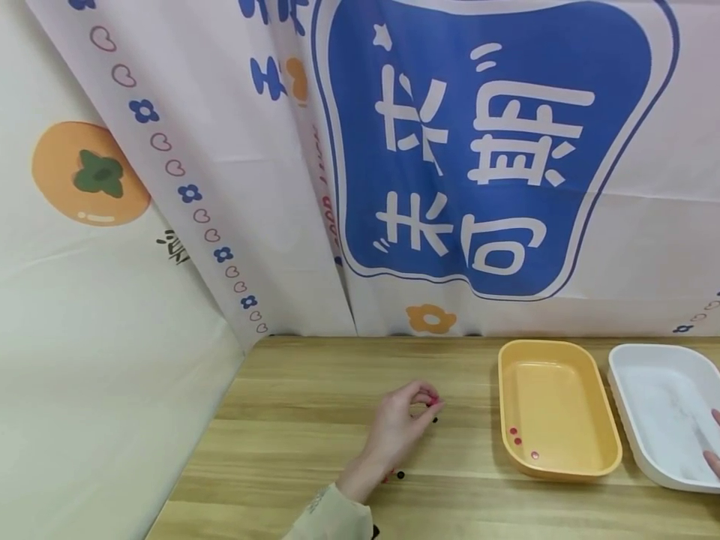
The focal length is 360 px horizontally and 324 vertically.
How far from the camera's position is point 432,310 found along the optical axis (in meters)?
0.71

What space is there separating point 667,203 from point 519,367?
0.39m

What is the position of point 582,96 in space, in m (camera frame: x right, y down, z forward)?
(0.241, -0.211, 0.362)

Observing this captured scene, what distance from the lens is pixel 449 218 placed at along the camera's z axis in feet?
1.76

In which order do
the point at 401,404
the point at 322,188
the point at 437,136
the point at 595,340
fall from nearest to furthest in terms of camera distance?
the point at 437,136
the point at 401,404
the point at 322,188
the point at 595,340

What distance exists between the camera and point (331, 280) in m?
0.69

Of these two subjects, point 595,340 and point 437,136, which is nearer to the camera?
point 437,136

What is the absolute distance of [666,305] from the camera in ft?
1.90

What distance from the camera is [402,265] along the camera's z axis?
2.125 ft

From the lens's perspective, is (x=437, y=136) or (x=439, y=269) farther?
(x=439, y=269)

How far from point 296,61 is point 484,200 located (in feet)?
0.99

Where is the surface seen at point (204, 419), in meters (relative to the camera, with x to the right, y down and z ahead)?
(-0.272, 0.295, 0.689)

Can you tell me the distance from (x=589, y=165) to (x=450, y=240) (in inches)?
9.00

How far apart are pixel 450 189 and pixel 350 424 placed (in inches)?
19.01

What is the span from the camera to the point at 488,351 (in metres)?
0.71

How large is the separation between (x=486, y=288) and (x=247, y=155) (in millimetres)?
438

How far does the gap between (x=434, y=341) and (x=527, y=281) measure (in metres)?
0.28

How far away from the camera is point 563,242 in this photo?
0.51 metres

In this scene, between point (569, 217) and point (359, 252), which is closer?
point (569, 217)

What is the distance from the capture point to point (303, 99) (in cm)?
49.1

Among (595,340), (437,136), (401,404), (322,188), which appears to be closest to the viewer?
(437,136)

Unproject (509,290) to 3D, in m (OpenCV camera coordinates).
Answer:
(0.259, 0.039, 0.597)

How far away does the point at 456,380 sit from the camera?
2.196 feet
